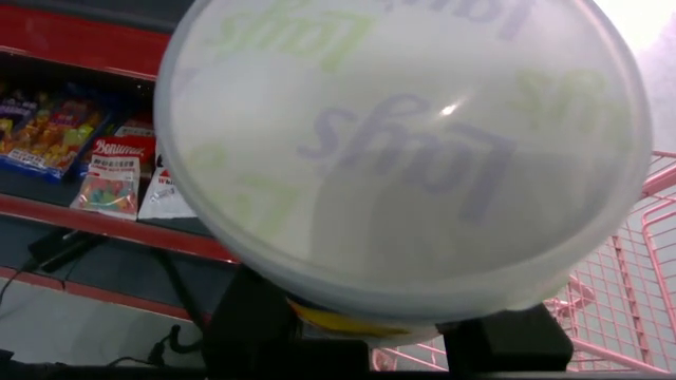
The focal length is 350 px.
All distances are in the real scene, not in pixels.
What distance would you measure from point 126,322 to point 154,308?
0.097 m

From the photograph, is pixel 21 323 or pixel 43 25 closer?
pixel 43 25

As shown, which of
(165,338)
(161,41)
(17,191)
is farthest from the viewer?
(165,338)

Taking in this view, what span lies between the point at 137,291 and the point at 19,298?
36.5cm

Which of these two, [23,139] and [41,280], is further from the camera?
[41,280]

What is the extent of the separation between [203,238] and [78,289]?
628 millimetres

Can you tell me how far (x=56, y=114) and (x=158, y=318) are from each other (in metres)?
0.601

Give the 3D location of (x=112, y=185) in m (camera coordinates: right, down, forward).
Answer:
(-0.426, -0.010, 0.658)

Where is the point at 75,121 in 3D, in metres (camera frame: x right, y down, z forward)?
(-0.546, -0.145, 0.722)

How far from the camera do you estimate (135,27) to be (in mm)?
288

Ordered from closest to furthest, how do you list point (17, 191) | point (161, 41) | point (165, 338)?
point (161, 41)
point (17, 191)
point (165, 338)

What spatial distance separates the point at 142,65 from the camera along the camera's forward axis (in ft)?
0.979

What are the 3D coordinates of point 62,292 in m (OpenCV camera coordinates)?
(-0.802, 0.302, 1.013)

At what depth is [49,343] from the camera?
3.136 feet

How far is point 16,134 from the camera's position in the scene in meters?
0.697

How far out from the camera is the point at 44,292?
3.319 ft

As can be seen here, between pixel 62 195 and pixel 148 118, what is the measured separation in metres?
0.225

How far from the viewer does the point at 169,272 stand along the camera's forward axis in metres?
0.989

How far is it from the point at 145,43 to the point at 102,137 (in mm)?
520

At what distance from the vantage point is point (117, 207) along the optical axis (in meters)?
0.649

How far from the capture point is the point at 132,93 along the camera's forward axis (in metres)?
0.783

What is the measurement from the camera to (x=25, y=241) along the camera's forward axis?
100.3 centimetres
